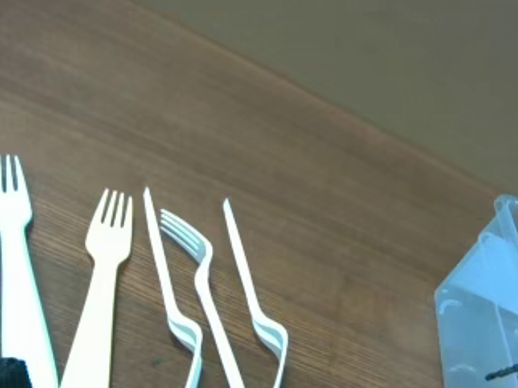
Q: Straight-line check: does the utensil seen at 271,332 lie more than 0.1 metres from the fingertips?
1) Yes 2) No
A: 1
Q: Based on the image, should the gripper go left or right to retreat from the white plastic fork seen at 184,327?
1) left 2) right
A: 2
